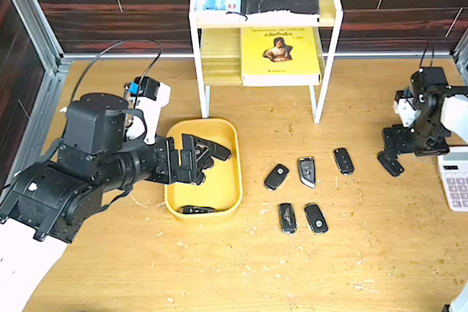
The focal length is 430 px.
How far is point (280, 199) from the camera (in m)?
0.961
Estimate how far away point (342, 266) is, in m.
0.865
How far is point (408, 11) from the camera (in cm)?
114.3
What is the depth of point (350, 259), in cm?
87.4
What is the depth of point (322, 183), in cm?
98.1
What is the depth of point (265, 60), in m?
0.958
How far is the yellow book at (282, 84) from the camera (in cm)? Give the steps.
Real span ≈ 17.1 cm
Endpoints: (243, 86), (321, 83)
Apparent span = √((321 - 243)² + (86 - 83)²) = 78 px
Depth = focal length × real span / apparent span = 430 × 17.1 / 78 = 94.3 cm
